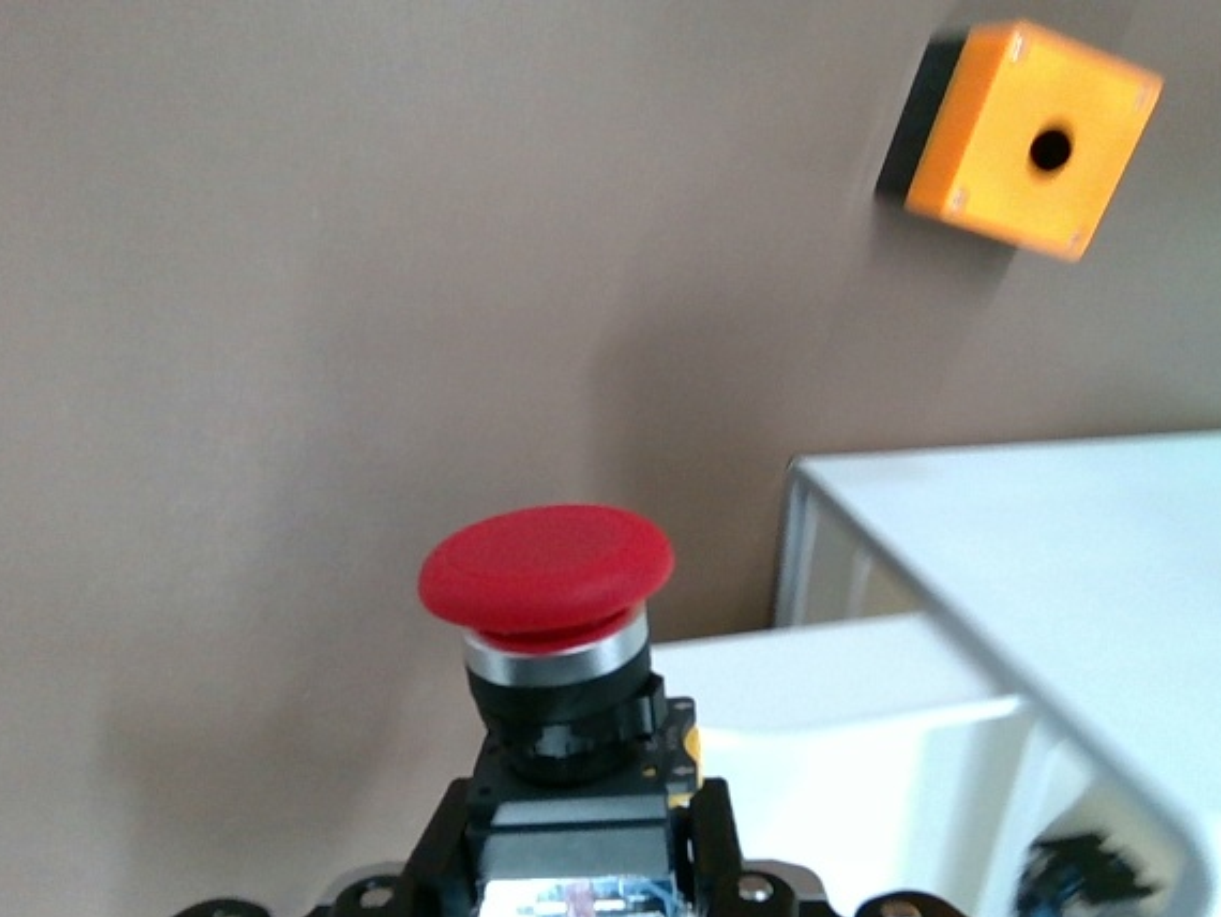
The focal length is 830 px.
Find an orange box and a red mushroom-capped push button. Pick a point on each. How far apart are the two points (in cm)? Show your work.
Orange box: at (1037, 118), depth ≈ 33.8 cm
Red mushroom-capped push button: at (543, 579), depth ≈ 12.2 cm
Offset across the image ≈ 24.8 cm
Depth offset = 33.8 - 12.2 = 21.6 cm
Straight-line distance = √(offset across the image² + depth offset²) = √(24.8² + 21.6²) = 32.9 cm
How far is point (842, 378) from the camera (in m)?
0.44
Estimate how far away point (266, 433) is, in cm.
39.0
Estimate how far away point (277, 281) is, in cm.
36.1
